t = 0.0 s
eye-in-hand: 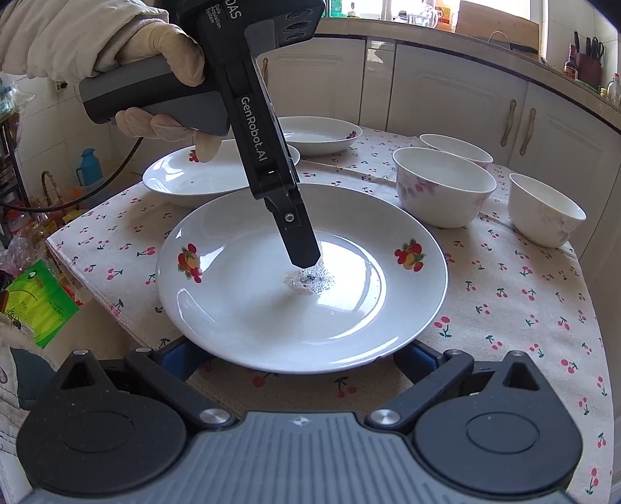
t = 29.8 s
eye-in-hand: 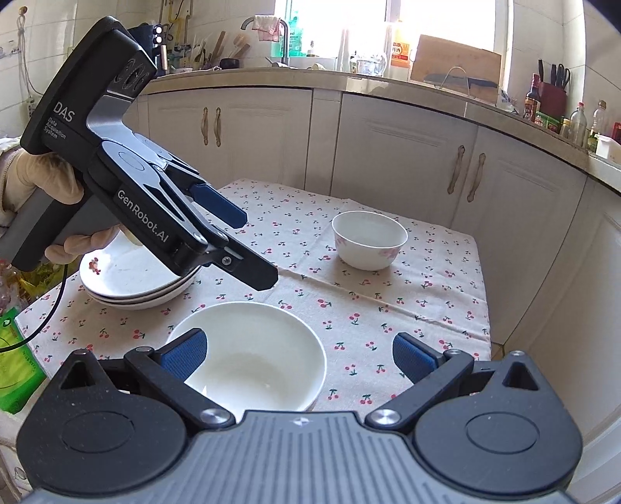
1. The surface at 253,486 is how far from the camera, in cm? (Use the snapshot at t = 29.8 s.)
That's 3.6 cm.
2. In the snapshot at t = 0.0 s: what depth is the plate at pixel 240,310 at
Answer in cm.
Somewhere near 15.4 cm.
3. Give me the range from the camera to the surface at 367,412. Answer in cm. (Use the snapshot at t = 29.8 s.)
I'd say 22.6 cm.
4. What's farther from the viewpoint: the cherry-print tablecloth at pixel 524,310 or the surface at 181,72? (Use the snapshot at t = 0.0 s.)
The cherry-print tablecloth at pixel 524,310.
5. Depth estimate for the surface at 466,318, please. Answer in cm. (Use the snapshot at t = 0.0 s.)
It's 17.3 cm away.
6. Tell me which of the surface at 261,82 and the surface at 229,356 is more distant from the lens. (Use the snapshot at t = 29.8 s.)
The surface at 261,82, it's more distant.
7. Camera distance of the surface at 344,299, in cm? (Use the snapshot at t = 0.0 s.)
Its depth is about 16.0 cm.
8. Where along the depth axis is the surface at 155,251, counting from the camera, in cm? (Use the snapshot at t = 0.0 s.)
The surface at 155,251 sits about 22.6 cm away.
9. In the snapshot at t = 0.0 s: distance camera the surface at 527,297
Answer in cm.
About 18.6 cm from the camera.
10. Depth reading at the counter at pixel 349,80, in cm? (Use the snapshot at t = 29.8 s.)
Approximately 63.0 cm.
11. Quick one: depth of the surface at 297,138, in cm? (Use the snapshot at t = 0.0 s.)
Its depth is about 47.7 cm.
